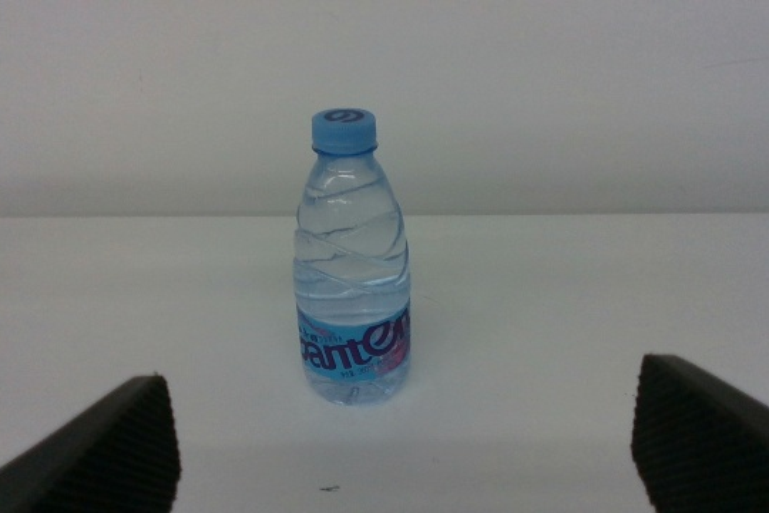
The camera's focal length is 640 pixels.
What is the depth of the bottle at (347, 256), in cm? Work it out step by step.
True size ≈ 5.8 cm
Endpoints: (295, 256), (407, 256)
Size in the image = 407 - 295 = 112 px
Depth = focal length * true size / size in the image = 640 * 5.8 / 112 = 33.1 cm
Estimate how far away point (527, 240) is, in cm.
54.3
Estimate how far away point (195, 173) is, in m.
0.615
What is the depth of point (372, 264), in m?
0.316
